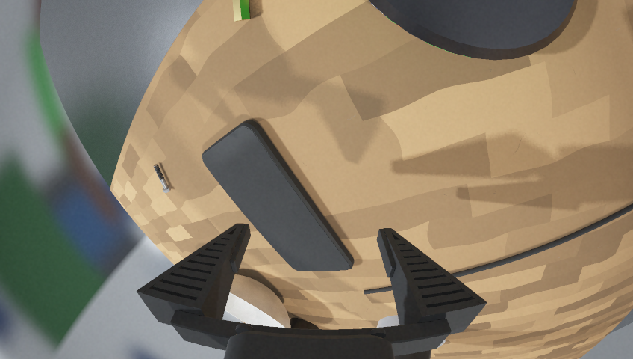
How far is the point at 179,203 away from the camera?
0.25 meters

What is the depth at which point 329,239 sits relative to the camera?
0.17 metres

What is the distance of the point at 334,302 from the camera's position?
256 mm

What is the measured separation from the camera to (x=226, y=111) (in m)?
0.14

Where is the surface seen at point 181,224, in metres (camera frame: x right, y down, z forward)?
(-0.191, 0.064, 0.292)

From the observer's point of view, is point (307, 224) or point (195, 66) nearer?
point (195, 66)

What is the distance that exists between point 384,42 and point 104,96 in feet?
8.76

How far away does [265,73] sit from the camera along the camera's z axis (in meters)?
0.12

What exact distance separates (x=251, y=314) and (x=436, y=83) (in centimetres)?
40.5

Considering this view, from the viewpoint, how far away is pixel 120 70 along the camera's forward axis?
126.5cm

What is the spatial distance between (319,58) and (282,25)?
1.03 inches

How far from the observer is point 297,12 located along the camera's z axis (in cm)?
9.3

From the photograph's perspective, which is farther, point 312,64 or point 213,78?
point 213,78

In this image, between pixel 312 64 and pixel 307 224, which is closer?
pixel 312 64

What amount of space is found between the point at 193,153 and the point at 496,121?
0.21 metres

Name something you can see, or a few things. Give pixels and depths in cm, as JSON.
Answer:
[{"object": "phone", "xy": [275, 200], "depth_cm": 16.5}, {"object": "bowl", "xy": [257, 299], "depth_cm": 25.2}, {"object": "bolt", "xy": [166, 186], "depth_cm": 23.1}]

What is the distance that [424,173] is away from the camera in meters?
0.12

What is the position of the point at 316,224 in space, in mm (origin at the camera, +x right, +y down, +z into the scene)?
(0, 32, 165)
